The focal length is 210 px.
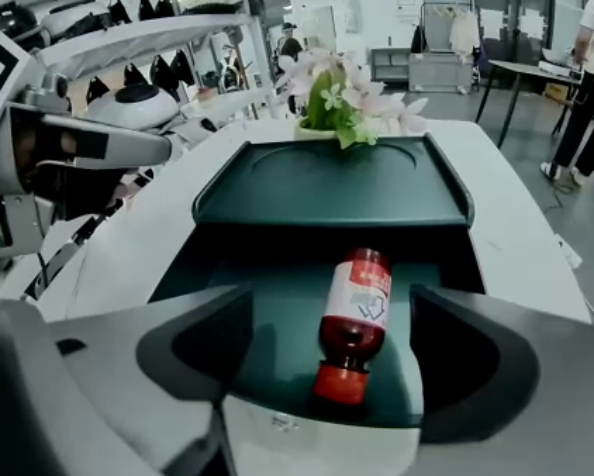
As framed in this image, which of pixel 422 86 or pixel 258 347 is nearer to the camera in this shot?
pixel 258 347

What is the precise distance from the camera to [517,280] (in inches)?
5.91

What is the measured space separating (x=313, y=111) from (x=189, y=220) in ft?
0.792

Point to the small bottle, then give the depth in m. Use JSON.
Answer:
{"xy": [354, 320], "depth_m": 0.130}

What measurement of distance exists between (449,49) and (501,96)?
1.238 metres

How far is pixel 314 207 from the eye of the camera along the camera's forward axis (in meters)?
0.179

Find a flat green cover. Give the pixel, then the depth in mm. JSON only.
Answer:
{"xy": [331, 185], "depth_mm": 193}

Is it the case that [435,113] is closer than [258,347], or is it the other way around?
[258,347]

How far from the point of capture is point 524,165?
1.129 metres

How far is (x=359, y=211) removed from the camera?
0.165 metres

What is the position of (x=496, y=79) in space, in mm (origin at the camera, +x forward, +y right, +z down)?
(2170, 3662, -2738)

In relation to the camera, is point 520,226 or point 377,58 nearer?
point 520,226

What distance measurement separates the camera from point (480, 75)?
2202 mm

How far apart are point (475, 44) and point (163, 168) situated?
4510 millimetres

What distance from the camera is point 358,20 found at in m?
2.353

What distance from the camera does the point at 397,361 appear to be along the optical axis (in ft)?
0.472

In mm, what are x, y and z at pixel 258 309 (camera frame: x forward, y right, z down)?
(196, -35, 64)

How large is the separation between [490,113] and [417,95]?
1.254 m

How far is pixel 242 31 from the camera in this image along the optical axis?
1071 mm
